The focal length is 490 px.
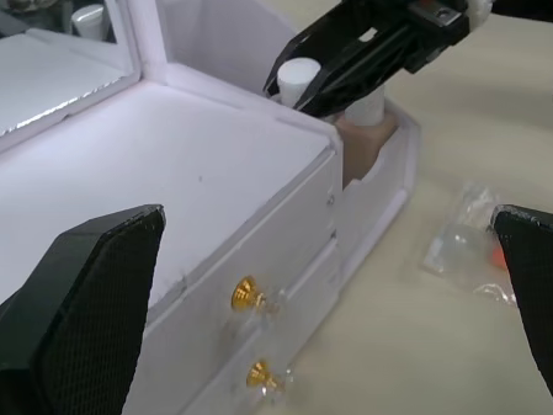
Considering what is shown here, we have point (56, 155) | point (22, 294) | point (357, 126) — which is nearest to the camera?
point (22, 294)

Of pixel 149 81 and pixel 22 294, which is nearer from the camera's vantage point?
pixel 22 294

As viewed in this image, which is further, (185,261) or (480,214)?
(480,214)

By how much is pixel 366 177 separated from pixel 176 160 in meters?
0.13

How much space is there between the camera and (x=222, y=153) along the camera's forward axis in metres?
0.21

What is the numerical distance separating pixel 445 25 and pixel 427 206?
0.540ft

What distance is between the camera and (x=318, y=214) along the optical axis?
22.7 cm

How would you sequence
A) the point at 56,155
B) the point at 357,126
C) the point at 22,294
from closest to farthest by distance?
the point at 22,294
the point at 56,155
the point at 357,126

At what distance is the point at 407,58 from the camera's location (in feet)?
0.79

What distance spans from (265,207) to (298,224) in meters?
0.03

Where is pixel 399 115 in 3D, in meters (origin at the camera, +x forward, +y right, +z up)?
(0.321, 0.082, 0.062)

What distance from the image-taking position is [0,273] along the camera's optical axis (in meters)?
0.17

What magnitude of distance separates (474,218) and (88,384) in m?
0.32

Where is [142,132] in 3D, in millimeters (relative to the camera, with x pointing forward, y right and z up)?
(232, -64, 36)

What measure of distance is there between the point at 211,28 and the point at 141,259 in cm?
31.1

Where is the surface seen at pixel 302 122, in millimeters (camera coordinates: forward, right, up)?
(221, 12, 39)

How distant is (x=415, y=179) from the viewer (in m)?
0.38

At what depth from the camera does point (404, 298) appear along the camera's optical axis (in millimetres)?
292

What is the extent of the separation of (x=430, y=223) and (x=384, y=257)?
0.05 meters

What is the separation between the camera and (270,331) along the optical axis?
22.4cm

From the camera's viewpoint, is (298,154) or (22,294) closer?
(22,294)

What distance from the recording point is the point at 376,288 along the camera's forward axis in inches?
11.82

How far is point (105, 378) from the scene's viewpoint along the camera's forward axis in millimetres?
73
